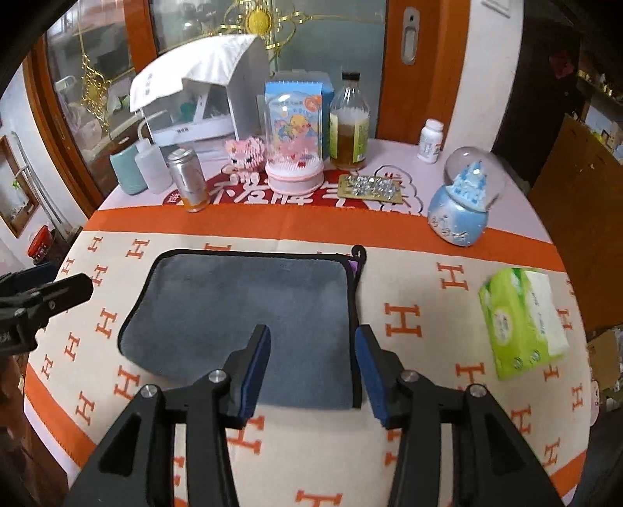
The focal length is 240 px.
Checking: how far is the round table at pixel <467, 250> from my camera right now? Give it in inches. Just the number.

13.0

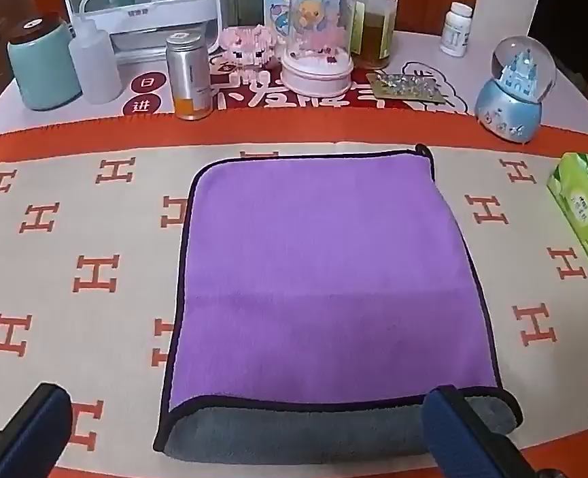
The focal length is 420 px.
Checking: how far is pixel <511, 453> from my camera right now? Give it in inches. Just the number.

3.0

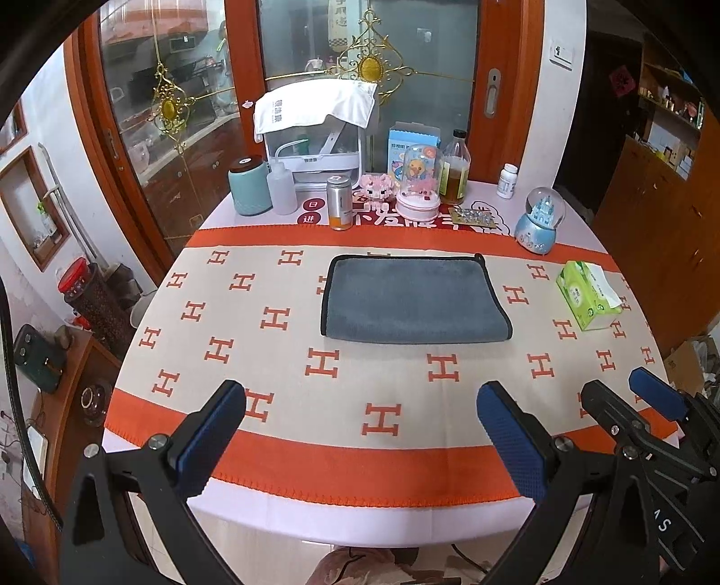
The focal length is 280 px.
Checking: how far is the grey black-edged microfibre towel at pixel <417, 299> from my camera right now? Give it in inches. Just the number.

17.6

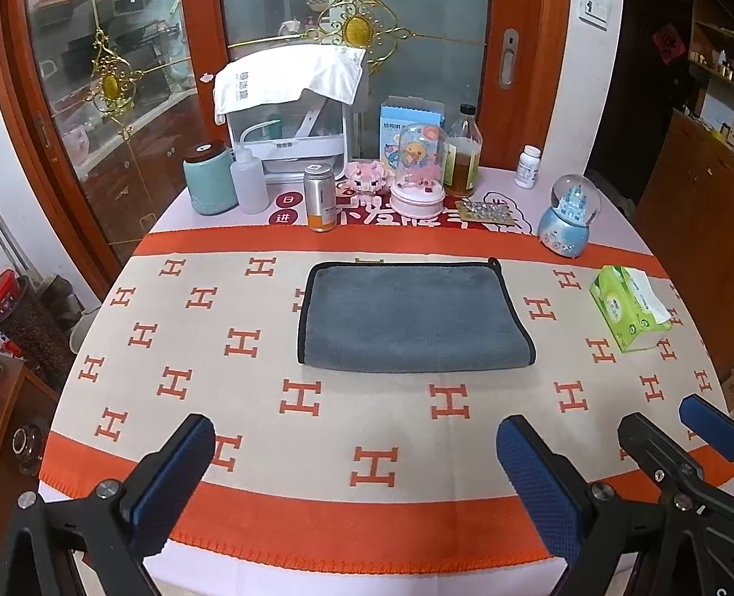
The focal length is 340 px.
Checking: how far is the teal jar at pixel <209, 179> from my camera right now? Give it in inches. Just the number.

22.8

